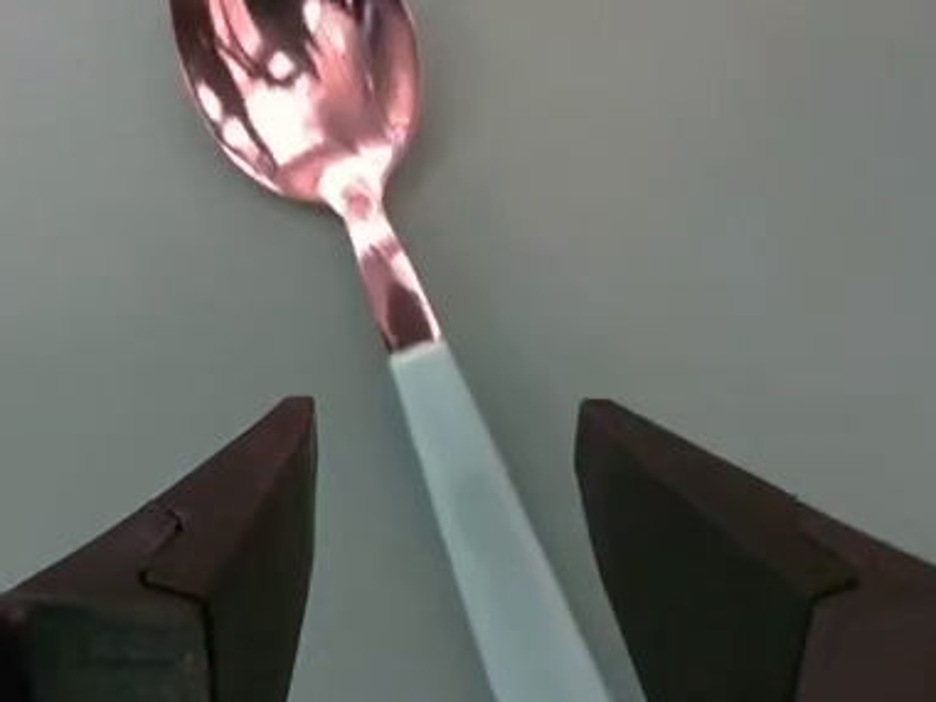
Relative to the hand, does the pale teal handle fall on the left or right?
right
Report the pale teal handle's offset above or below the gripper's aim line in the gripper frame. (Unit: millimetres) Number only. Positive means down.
46
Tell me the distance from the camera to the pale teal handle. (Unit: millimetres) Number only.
129
